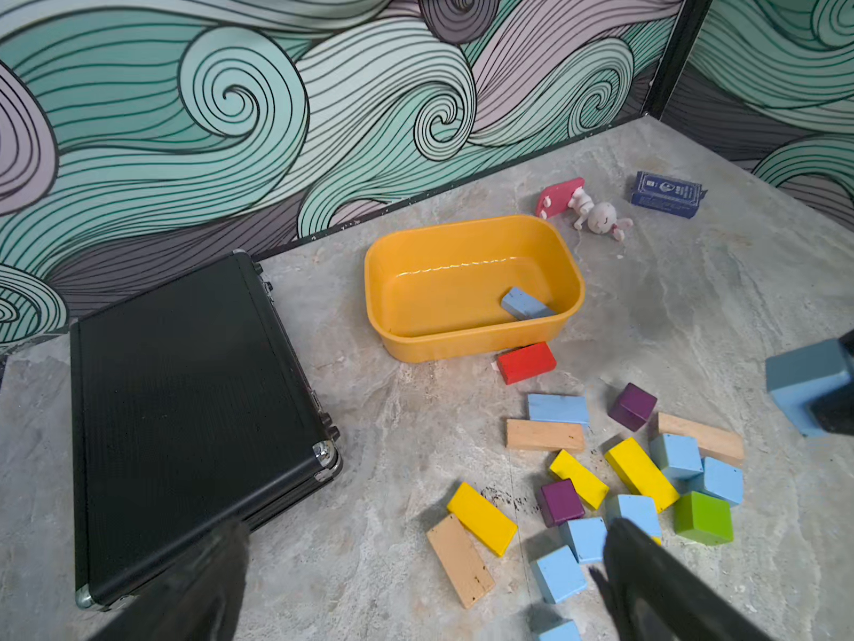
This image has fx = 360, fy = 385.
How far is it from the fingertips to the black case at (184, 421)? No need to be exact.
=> ~13 inches
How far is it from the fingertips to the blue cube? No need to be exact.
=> ~8 inches
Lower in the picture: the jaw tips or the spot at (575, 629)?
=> the spot at (575, 629)
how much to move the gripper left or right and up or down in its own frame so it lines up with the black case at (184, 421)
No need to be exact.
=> 9 inches to the left and 5 inches down
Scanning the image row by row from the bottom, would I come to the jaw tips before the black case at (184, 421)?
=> yes
